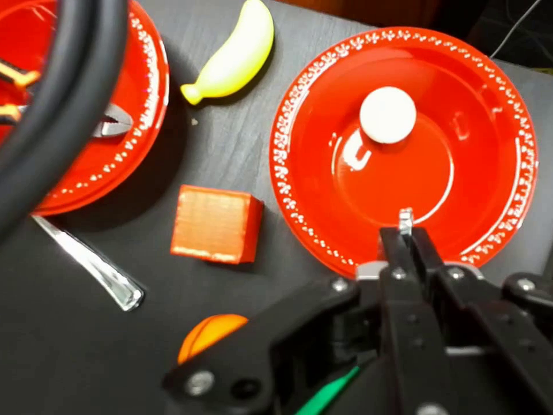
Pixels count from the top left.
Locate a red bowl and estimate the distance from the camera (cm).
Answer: (471,167), 31.4 cm
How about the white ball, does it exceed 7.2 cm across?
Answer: no
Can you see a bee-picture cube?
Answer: no
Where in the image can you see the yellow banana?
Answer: (234,58)
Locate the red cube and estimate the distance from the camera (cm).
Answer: (211,225), 28.2 cm
